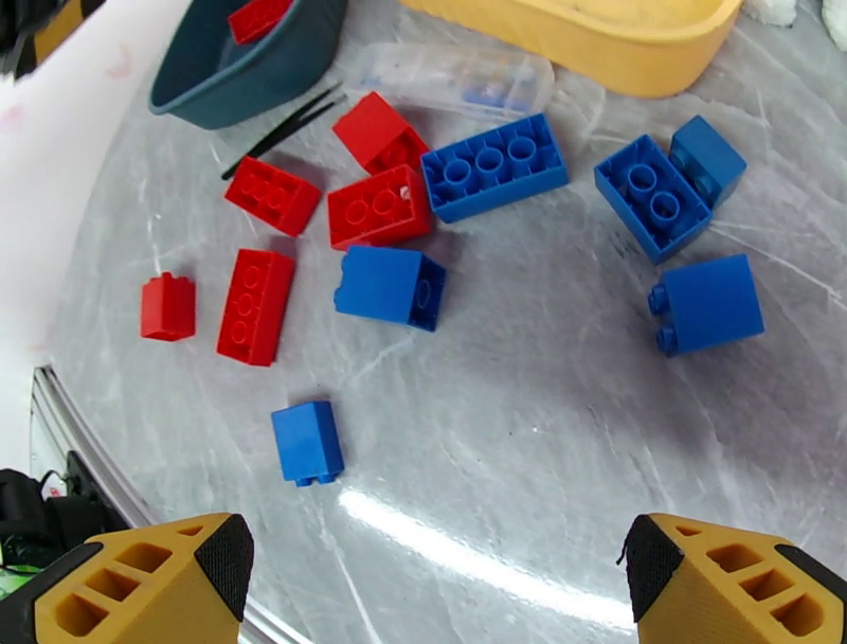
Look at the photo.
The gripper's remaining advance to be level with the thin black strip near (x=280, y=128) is 248 mm.
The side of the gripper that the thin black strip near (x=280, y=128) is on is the left.
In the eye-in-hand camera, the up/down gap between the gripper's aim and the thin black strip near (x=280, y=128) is 80 mm up.
